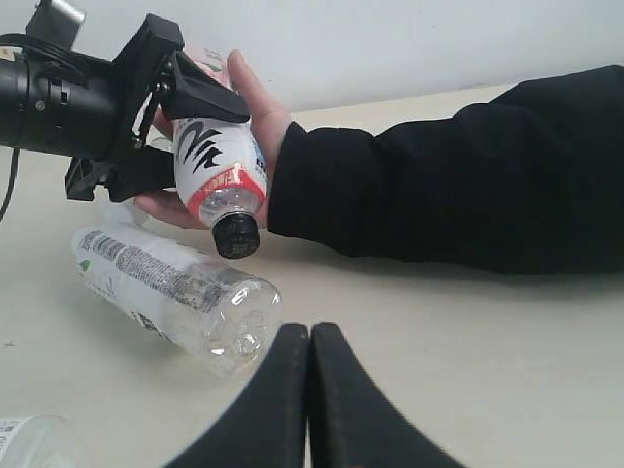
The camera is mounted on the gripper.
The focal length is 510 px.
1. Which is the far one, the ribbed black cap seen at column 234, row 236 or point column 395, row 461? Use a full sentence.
Between the ribbed black cap seen at column 234, row 236 and point column 395, row 461, the object deeper in the scene is the ribbed black cap seen at column 234, row 236.
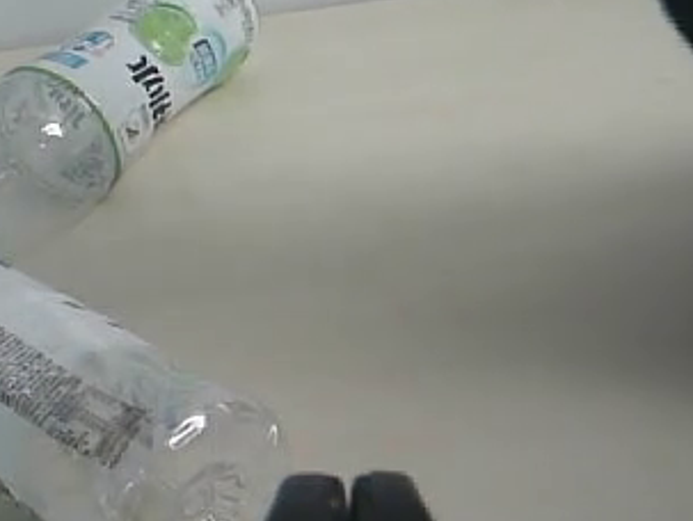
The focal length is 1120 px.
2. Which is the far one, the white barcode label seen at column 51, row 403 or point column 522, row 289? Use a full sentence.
Between the white barcode label seen at column 51, row 403 and point column 522, row 289, the object deeper in the scene is point column 522, row 289.
